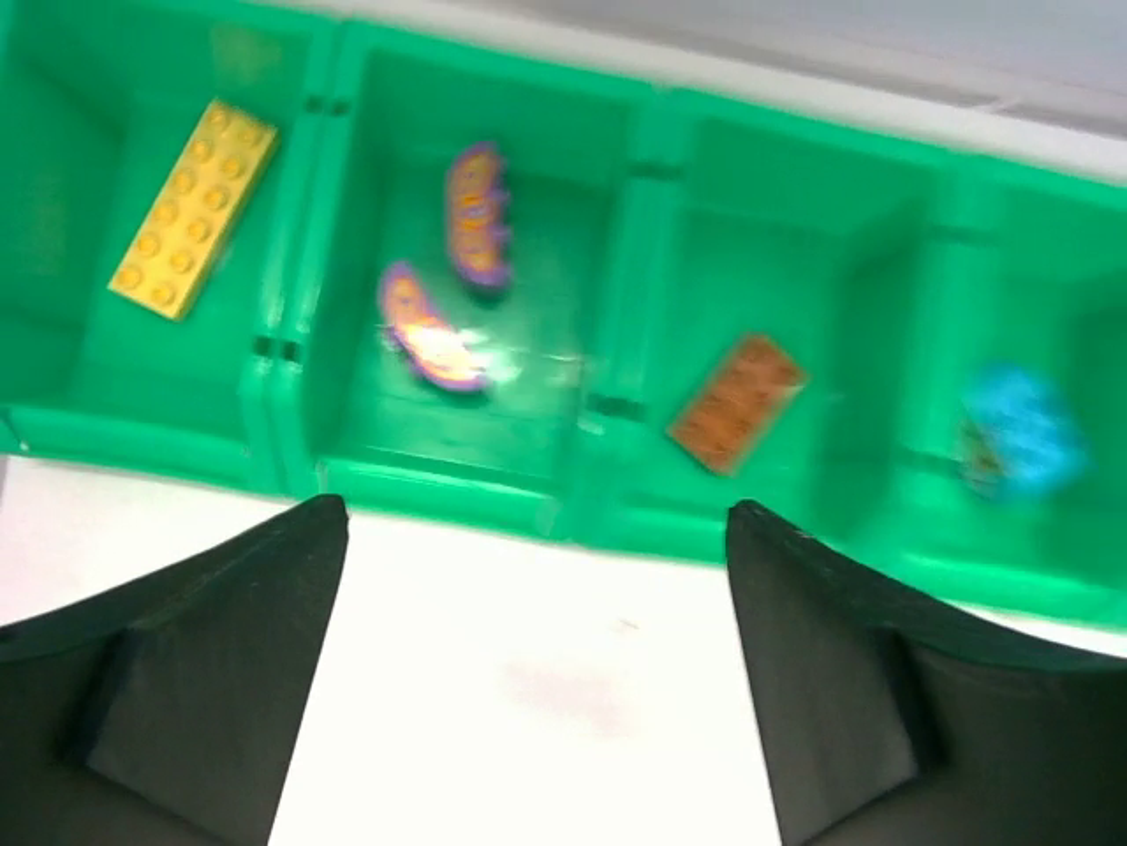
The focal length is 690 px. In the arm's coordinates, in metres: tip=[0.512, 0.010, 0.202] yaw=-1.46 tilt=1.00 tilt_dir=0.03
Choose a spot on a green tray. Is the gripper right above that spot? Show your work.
Green tray: pixel (439, 485)
Where the gripper would land: (504, 513)
Gap right in the picture: about -0.027 m
Gap up in the picture: about 0.011 m
Picture right, in the arm's axes = (cos(yaw), sin(yaw)) = (cos(-1.46), sin(-1.46)) = (0.111, -0.994)
Picture up, in the arm's axes = (-sin(yaw), cos(yaw)) = (0.994, 0.111)
Move = gap right * picture right + gap up * picture up = -0.027 * (0.111, -0.994) + 0.011 * (0.994, 0.111) = (0.008, 0.028) m
Goal = tip + move = (0.512, 0.010) + (0.008, 0.028) = (0.520, 0.038) m
Distance to move = sqrt(0.008^2 + 0.028^2) = 0.029 m
Lined up (within 0.02 m)? 0.029 >= 0.02, so no
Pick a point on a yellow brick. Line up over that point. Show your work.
Yellow brick: pixel (194, 205)
Where the gripper would land: (504, 513)
Gap right in the picture: about -0.138 m
Gap up in the picture: about 0.133 m
Picture right, in the arm's axes = (cos(yaw), sin(yaw)) = (cos(-1.46), sin(-1.46)) = (0.111, -0.994)
Picture up, in the arm's axes = (-sin(yaw), cos(yaw)) = (0.994, 0.111)
Move = gap right * picture right + gap up * picture up = -0.138 * (0.111, -0.994) + 0.133 * (0.994, 0.111) = (0.117, 0.152) m
Goal = tip + move = (0.512, 0.010) + (0.117, 0.152) = (0.629, 0.162) m
Distance to move = sqrt(0.117^2 + 0.152^2) = 0.192 m
Already lined up (within 0.02 m)? 0.192 >= 0.02, so no
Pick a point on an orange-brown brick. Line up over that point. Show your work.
Orange-brown brick: pixel (735, 402)
Where the gripper would land: (504, 513)
Gap right in the picture: about 0.107 m
Gap up in the picture: about 0.051 m
Picture right, in the arm's axes = (cos(yaw), sin(yaw)) = (cos(-1.46), sin(-1.46)) = (0.111, -0.994)
Picture up, in the arm's axes = (-sin(yaw), cos(yaw)) = (0.994, 0.111)
Move = gap right * picture right + gap up * picture up = 0.107 * (0.111, -0.994) + 0.051 * (0.994, 0.111) = (0.063, -0.101) m
Goal = tip + move = (0.512, 0.010) + (0.063, -0.101) = (0.575, -0.091) m
Distance to move = sqrt(0.063^2 + (-0.101)^2) = 0.119 m
Already lined up (within 0.02 m)? 0.119 >= 0.02, so no
